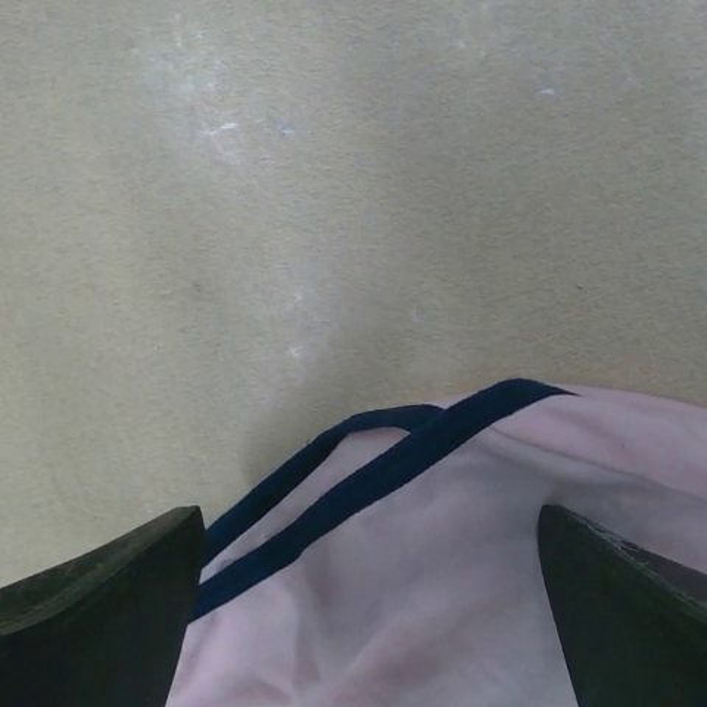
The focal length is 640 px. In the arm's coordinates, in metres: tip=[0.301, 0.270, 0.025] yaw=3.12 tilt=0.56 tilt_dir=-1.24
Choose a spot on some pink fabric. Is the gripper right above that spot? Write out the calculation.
Pink fabric: pixel (402, 619)
Going straight down, the gripper lands at: (377, 496)
Gap right in the image ≈ 0.007 m
Gap up in the image ≈ -0.034 m
Image right, in the arm's axes = (cos(yaw), sin(yaw)) = (cos(3.12), sin(3.12)) = (-1.000, 0.022)
Image up, in the arm's axes = (-sin(yaw), cos(yaw)) = (-0.022, -1.000)
Move = gap right × image right + gap up × image up = 0.007 × (-1.000, 0.022) + (-0.034) × (-0.022, -1.000) = (-0.006, 0.034) m
Goal = tip + move = (0.301, 0.270) + (-0.006, 0.034) = (0.295, 0.304) m
Distance to move = √((-0.006)² + 0.034²) = 0.035 m
Lined up (within 0.02 m)? 0.035 ≥ 0.02, so no
